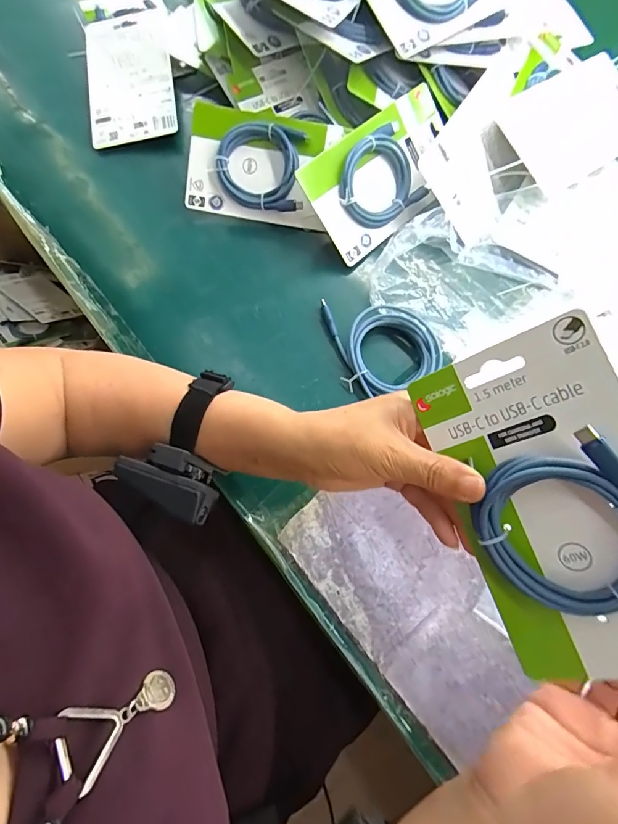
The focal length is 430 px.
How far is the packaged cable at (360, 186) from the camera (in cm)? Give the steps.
Opposite edges: (316, 214), (443, 124)
Real size: about 15.6 cm
Size in pixels = sqrt((443 - 316)^2 + (214 - 124)^2) = 156 px
Depth = focal length * real size / size in pixels = 430 * 15.6 / 156 = 43.0 cm
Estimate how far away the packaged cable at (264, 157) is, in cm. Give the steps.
Opposite edges: (193, 104), (344, 134)
Real size: about 15.9 cm
Size in pixels = sqrt((344 - 193)^2 + (134 - 104)^2) = 154 px
Depth = focal length * real size / size in pixels = 430 * 15.9 / 154 = 44.4 cm
